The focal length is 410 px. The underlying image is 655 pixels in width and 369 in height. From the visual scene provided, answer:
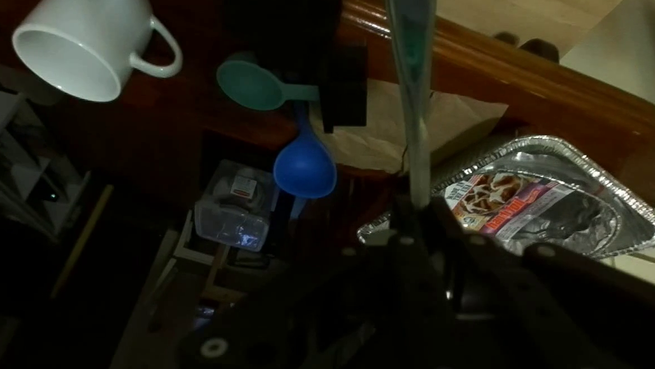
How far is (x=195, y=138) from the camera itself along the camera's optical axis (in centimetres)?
247.7

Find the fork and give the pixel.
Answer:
(418, 146)

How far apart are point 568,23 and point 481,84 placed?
0.170 m

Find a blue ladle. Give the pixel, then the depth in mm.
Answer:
(305, 165), 561 mm

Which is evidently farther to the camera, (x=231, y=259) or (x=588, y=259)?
(x=231, y=259)

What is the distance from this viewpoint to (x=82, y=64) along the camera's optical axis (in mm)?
368

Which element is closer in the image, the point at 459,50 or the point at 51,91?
the point at 459,50

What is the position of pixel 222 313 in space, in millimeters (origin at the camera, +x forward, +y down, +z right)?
(96, 30, -24)

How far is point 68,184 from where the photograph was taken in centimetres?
316.6

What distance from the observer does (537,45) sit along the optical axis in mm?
521

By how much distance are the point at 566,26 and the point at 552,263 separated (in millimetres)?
499

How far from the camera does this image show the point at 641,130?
0.459m

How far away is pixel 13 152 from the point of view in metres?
2.562

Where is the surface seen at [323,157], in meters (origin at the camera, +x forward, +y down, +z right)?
(0.551, -0.036, -0.006)

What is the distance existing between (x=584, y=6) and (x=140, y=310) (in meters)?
3.868

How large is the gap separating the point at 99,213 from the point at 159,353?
50.05 inches

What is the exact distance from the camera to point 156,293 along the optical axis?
3.575 meters

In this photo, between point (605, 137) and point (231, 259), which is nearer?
point (605, 137)

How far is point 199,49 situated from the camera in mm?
448
